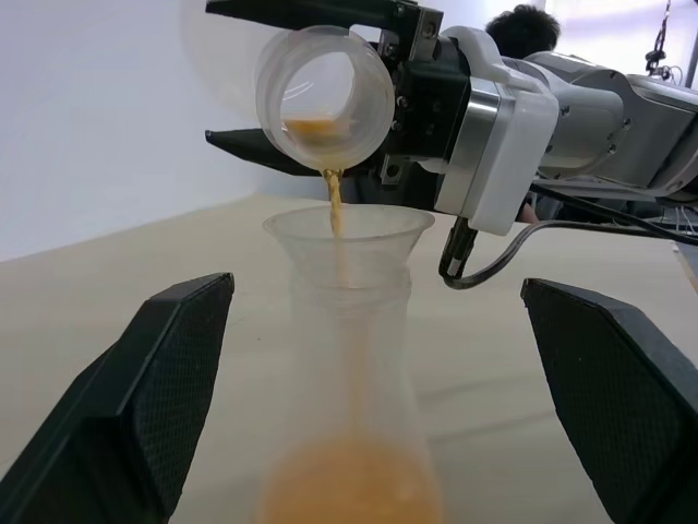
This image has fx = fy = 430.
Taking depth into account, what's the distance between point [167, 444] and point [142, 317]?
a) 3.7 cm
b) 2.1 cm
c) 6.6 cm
b
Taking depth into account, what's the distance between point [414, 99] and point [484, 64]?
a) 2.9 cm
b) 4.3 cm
a
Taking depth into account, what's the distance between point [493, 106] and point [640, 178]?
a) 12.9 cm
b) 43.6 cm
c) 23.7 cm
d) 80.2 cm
a
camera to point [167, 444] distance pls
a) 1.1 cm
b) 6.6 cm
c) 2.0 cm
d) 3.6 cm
b
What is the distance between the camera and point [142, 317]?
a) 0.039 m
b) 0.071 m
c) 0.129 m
b
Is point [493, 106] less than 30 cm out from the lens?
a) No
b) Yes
b
